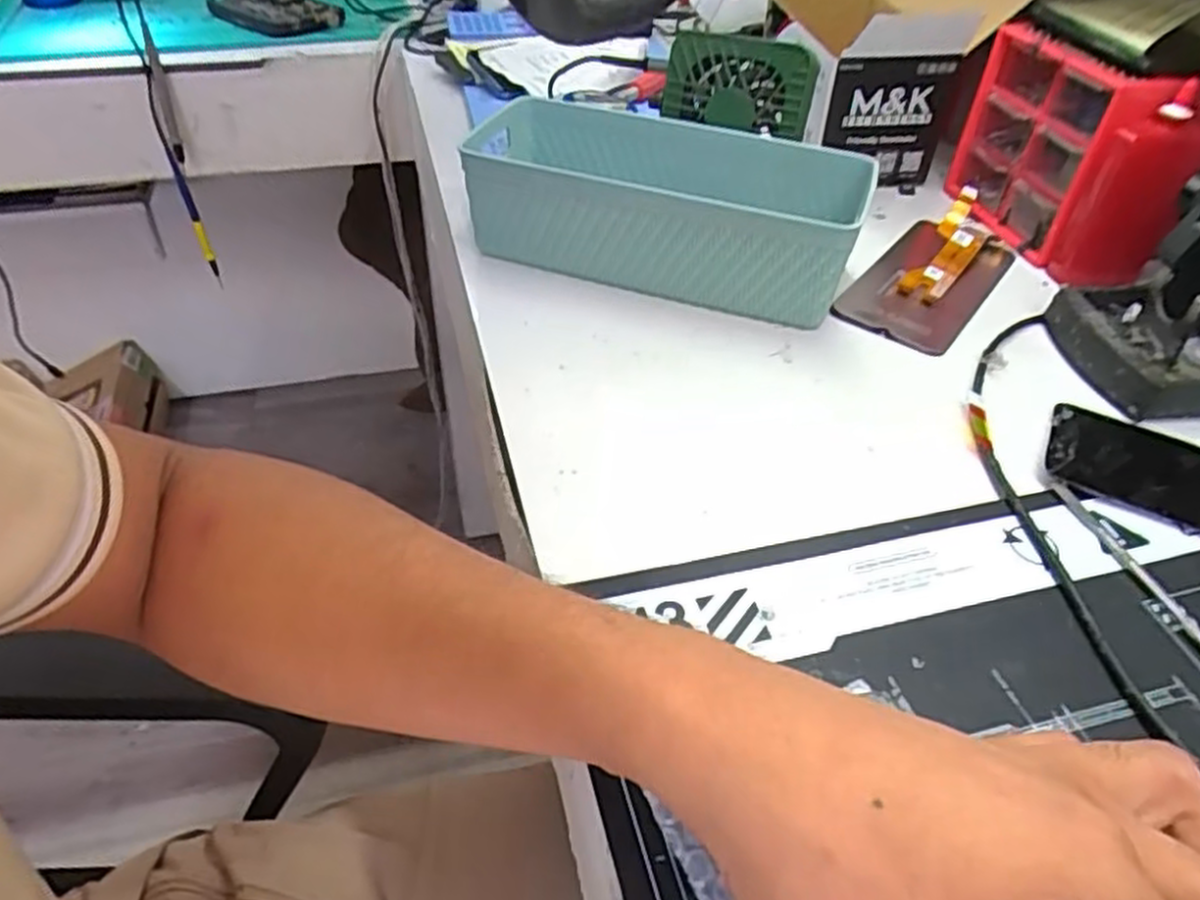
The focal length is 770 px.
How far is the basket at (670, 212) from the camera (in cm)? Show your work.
Edges: (460, 156), (859, 237)
Physical span ~ 26.1 cm
Span in pixels = sqrt((859 - 460)**2 + (237 - 156)**2) = 407 px
Distance from the camera = focal length * physical span / span in pixels = 770 * 26.1 / 407 = 49.4 cm
